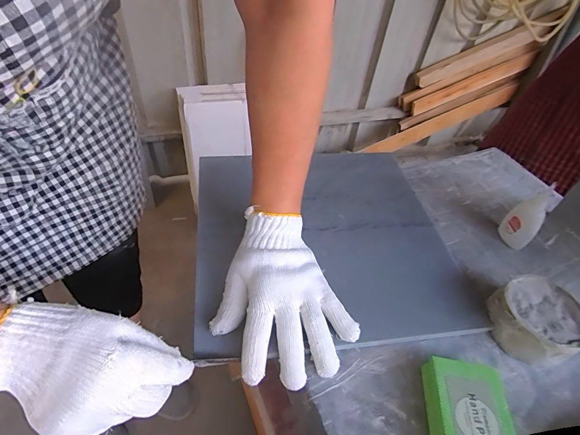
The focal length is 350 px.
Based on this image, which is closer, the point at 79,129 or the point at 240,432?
the point at 79,129

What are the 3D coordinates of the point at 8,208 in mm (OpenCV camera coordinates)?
(-310, -10, 382)

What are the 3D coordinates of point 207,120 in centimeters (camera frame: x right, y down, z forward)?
(-26.1, -30.5, 109.4)

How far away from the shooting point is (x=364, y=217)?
458mm

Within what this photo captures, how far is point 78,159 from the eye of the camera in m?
0.417

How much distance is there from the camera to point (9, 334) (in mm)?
234

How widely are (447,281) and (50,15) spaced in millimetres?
419

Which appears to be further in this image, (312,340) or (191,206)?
(191,206)

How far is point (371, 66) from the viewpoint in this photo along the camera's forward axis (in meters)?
1.348

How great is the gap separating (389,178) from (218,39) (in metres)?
0.848

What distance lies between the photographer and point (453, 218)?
49.0 cm

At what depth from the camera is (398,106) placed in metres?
1.431

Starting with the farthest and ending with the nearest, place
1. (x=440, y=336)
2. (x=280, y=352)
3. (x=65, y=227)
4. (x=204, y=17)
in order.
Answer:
(x=204, y=17), (x=65, y=227), (x=440, y=336), (x=280, y=352)

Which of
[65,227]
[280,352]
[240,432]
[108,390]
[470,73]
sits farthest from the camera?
[470,73]

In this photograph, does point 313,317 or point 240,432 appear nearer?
point 313,317

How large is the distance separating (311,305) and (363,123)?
126.9cm

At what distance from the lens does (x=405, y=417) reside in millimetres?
309

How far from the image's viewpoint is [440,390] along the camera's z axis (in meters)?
0.300

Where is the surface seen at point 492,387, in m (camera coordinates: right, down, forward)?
(0.175, 0.146, 0.301)

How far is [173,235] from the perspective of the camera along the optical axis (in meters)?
1.187

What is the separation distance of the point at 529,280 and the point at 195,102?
989 millimetres

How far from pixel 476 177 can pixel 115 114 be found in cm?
54.2

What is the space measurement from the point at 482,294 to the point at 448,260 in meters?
0.052
